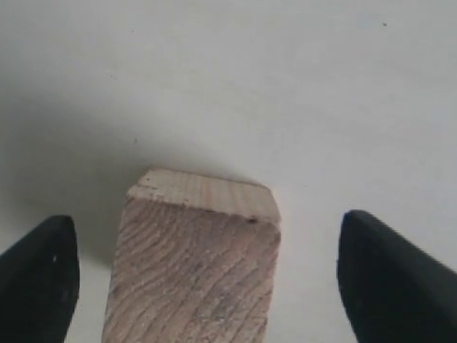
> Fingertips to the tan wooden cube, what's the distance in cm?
3.6cm
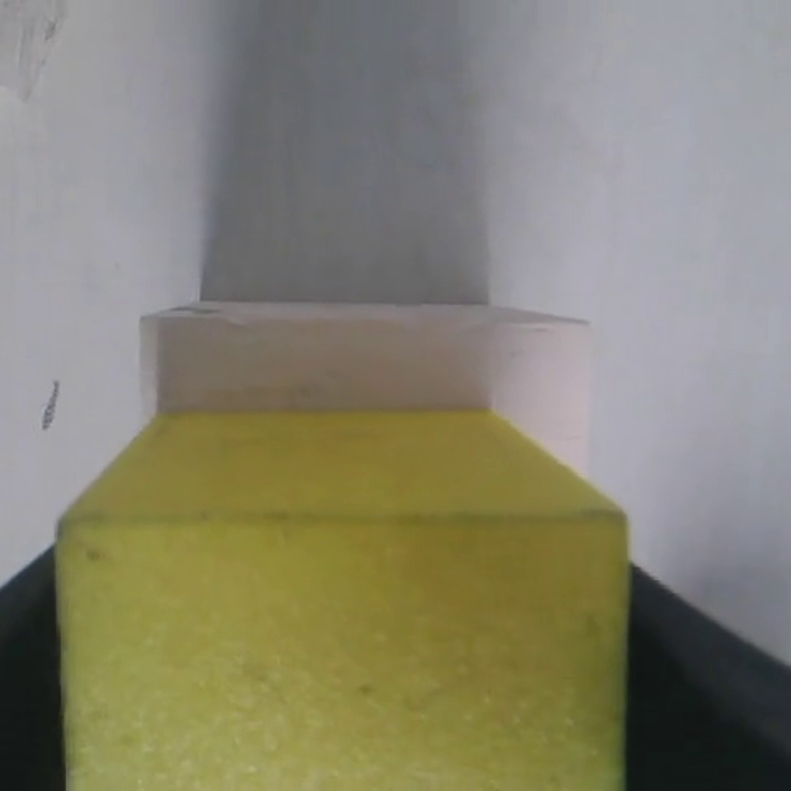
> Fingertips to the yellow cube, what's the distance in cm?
3.7cm
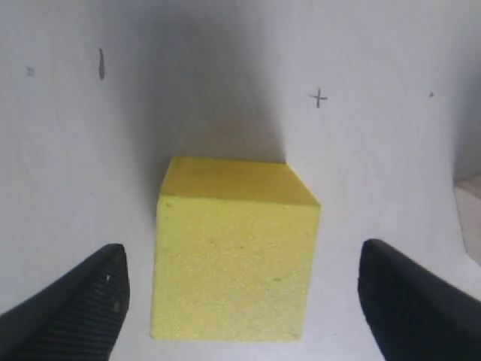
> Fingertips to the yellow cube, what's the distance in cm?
2.0cm
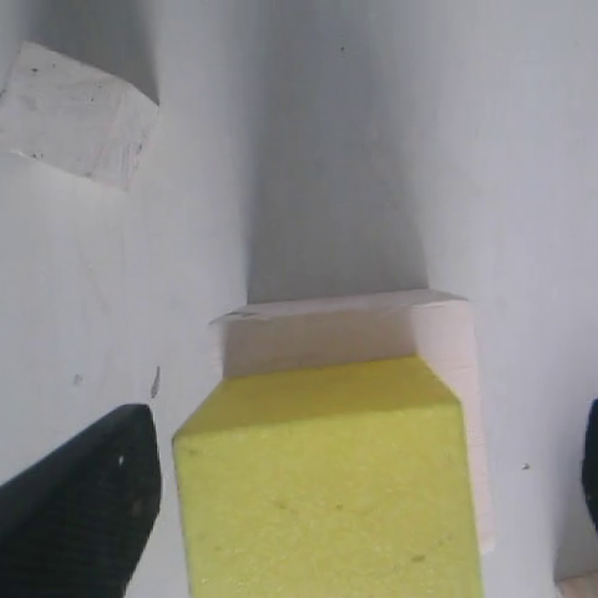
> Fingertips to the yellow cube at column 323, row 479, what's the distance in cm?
1.4cm
